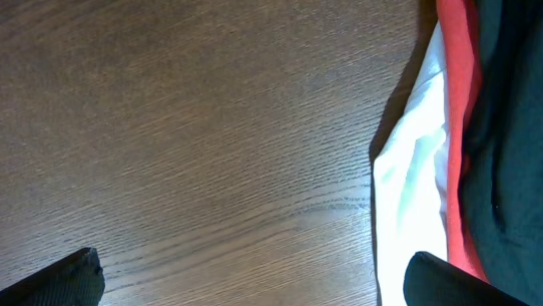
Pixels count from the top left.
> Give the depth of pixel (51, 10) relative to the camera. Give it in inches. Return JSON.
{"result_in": 6.8}
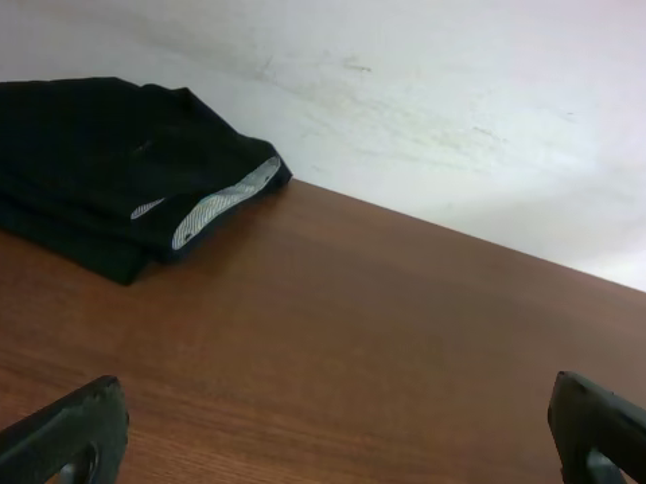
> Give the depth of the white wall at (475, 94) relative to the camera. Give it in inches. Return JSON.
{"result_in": 22.0}
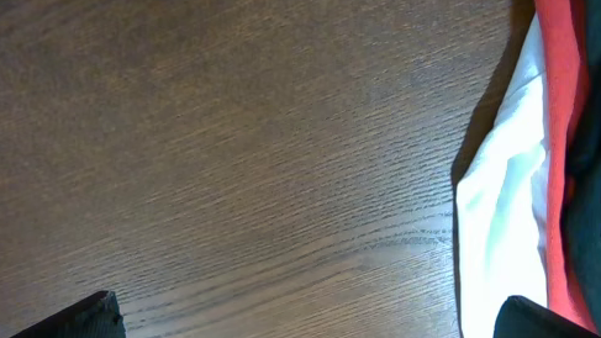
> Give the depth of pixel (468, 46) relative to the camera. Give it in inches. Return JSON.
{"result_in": 7.5}
